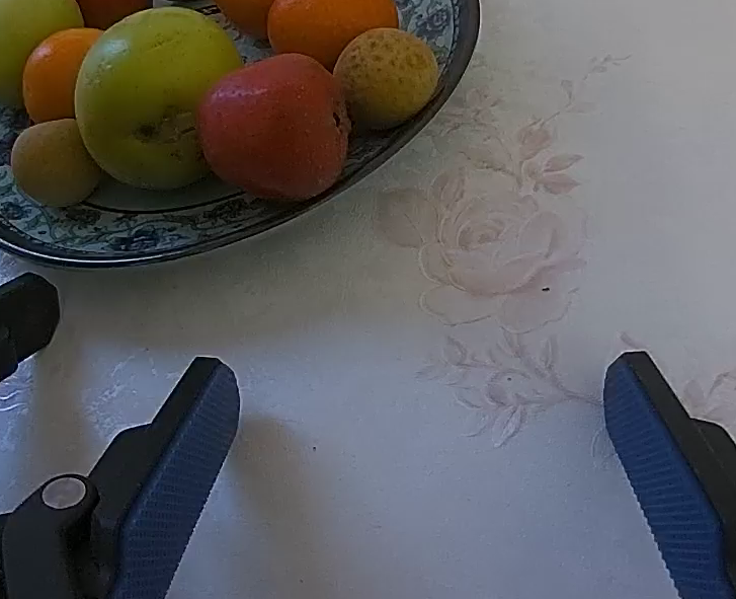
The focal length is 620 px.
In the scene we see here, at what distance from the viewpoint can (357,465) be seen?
123 mm

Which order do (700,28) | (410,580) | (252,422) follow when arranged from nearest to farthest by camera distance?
(410,580) → (252,422) → (700,28)

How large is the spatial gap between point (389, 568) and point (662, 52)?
0.551 feet

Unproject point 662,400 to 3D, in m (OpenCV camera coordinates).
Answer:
(0.048, 0.018, 0.095)

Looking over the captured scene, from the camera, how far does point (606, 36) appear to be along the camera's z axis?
178mm

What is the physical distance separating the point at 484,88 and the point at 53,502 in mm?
153

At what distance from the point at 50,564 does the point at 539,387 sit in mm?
97

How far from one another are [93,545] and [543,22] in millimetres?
192

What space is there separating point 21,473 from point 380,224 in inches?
4.22

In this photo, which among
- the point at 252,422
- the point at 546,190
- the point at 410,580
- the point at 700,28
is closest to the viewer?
the point at 410,580

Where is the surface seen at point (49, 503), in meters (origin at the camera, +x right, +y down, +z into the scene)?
(-0.044, 0.029, 0.075)

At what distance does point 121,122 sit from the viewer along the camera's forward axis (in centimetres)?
12.9

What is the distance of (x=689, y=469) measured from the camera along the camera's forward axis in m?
0.078

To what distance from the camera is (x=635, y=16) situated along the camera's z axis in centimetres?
18.2

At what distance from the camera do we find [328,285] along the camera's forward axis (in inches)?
5.71

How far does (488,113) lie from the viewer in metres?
0.167

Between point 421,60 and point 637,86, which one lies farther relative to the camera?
point 637,86

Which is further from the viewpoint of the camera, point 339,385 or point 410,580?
point 339,385

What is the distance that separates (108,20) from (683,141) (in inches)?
7.19

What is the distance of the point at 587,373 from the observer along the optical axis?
12.5 cm

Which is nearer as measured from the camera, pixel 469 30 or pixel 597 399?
pixel 597 399

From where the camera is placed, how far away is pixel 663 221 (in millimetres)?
141

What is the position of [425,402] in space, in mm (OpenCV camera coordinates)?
(12, 21, 127)
